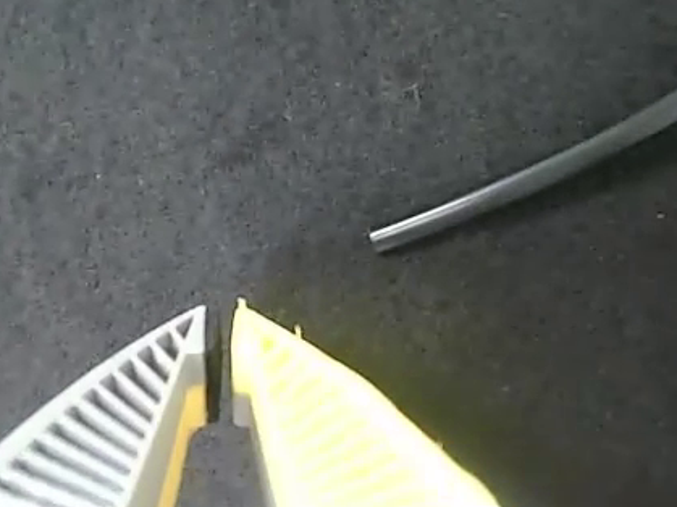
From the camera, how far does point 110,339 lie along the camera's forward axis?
144mm

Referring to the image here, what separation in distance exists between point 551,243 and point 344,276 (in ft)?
0.120

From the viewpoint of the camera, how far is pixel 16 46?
5.82 inches

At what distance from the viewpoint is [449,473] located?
0.091m

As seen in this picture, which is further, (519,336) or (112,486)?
(519,336)

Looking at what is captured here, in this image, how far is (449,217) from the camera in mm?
137

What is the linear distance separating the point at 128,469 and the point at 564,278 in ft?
0.270

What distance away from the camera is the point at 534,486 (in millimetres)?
134

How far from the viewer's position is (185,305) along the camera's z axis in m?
0.142

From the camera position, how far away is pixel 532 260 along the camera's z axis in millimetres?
135

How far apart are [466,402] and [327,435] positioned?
4.5 cm

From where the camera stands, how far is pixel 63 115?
0.146m

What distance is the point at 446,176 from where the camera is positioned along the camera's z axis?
0.137m

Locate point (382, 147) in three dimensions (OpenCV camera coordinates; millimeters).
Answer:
(8, -20, 138)

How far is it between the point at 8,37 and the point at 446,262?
10.2cm

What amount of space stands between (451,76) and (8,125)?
0.298 ft

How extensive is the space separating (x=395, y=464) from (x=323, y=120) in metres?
0.070

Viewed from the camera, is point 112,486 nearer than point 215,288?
Yes

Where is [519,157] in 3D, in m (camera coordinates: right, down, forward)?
(0.032, -0.017, 0.136)

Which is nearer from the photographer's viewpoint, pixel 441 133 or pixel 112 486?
pixel 112 486

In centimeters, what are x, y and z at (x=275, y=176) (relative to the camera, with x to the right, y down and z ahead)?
(-1.2, -1.5, 14.1)
